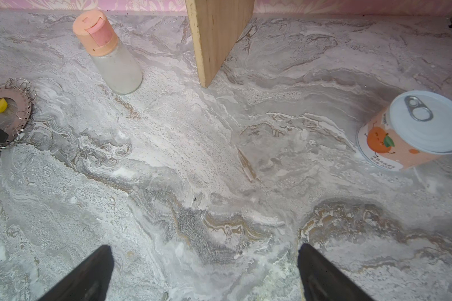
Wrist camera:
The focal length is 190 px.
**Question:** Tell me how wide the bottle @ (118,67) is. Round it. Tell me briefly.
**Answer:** For the bottle @ (118,67), the width is 5 centimetres.

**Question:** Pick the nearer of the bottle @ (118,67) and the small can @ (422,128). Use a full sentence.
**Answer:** Between the bottle @ (118,67) and the small can @ (422,128), the one more in the foreground is the small can.

